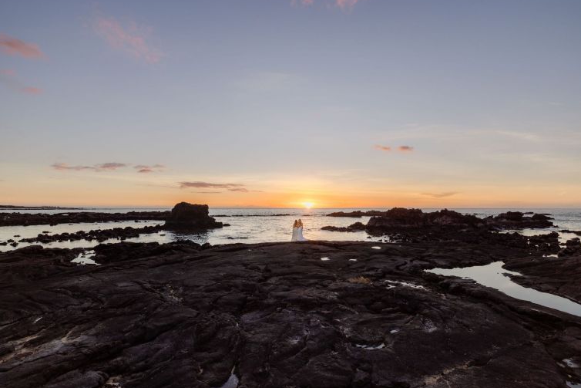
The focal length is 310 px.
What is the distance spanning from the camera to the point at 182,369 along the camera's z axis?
1038cm

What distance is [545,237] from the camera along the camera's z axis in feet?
168

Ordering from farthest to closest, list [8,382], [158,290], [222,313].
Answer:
[158,290]
[222,313]
[8,382]

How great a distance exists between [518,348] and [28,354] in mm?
18539

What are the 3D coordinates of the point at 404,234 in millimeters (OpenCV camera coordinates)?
(23048, 8422, 61887)

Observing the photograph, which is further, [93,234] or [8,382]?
[93,234]

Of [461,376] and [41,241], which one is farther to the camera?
[41,241]

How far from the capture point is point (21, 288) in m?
18.5

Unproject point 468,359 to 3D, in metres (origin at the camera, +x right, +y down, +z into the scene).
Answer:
(6.65, 6.20, 11.36)

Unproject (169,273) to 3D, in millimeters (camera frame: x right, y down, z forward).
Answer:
(-8936, 5920, 22883)

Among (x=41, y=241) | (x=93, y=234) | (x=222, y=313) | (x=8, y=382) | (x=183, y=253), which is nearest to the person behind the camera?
(x=8, y=382)

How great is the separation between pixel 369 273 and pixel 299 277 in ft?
18.1

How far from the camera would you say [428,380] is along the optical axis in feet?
33.0

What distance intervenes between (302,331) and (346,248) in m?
20.9

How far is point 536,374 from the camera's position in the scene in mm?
10216

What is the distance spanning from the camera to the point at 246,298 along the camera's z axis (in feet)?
57.5

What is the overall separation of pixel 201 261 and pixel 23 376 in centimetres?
1706

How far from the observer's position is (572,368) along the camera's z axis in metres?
10.7

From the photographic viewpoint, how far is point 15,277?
20650 millimetres

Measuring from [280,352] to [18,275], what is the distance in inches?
798

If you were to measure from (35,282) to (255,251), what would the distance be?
1658cm

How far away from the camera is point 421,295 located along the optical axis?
688 inches

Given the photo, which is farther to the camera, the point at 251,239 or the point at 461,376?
the point at 251,239
